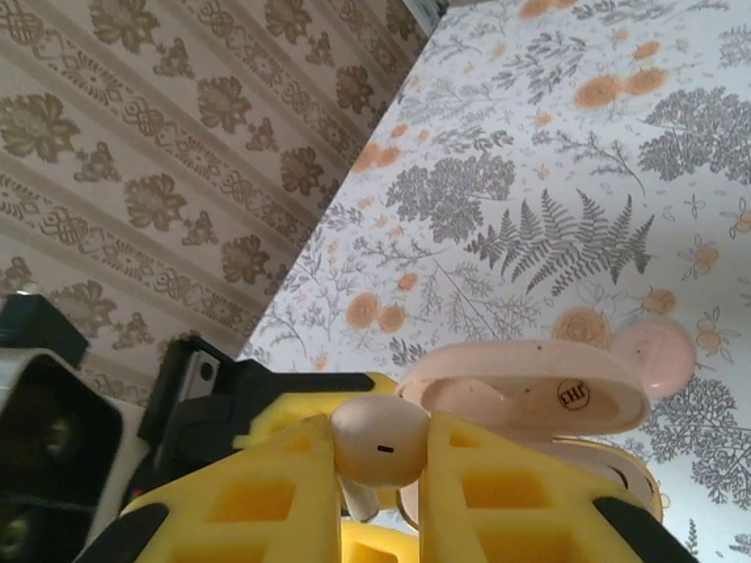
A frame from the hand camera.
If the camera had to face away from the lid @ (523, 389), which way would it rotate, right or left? Left
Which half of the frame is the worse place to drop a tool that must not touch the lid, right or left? Right
